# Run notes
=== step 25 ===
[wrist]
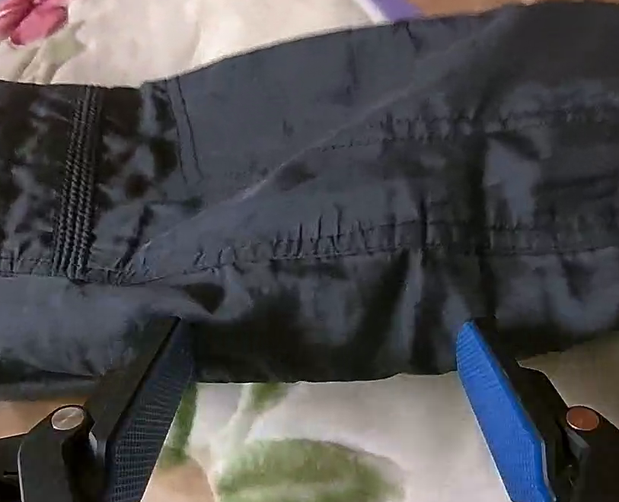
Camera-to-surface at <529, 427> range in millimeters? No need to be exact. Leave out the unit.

72

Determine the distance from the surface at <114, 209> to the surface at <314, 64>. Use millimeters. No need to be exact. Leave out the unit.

90

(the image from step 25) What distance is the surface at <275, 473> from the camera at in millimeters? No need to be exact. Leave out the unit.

122

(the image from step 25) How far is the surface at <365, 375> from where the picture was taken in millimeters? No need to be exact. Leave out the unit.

123

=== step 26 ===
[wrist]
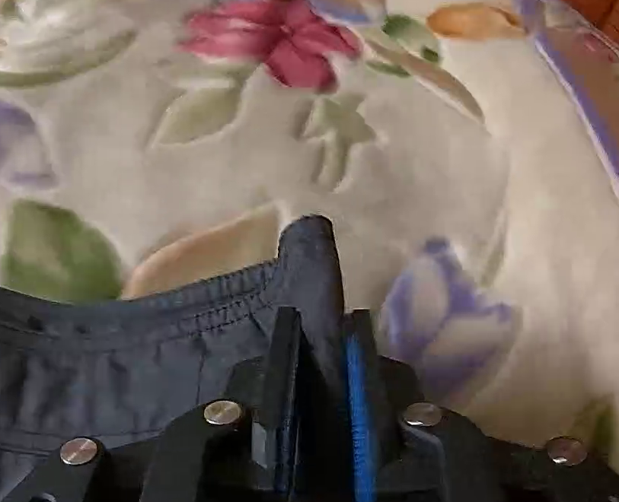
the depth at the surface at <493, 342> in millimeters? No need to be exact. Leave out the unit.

255

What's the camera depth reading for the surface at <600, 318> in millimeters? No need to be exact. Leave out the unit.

266

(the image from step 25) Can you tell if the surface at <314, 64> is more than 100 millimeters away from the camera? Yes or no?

Yes

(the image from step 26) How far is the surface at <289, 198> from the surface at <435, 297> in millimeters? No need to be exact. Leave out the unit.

103

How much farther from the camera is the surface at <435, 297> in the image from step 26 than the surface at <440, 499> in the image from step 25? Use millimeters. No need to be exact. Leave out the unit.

153

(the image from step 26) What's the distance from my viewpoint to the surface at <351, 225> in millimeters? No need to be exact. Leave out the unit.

282

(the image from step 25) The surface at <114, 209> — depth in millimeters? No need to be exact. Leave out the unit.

150

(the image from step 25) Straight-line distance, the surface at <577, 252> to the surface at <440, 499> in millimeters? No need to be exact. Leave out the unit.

76

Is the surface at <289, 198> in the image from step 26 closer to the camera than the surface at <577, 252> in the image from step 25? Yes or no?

No

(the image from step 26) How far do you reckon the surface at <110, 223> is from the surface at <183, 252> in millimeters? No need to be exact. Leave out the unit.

48

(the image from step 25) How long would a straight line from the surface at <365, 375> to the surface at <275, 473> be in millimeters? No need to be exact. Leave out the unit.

38

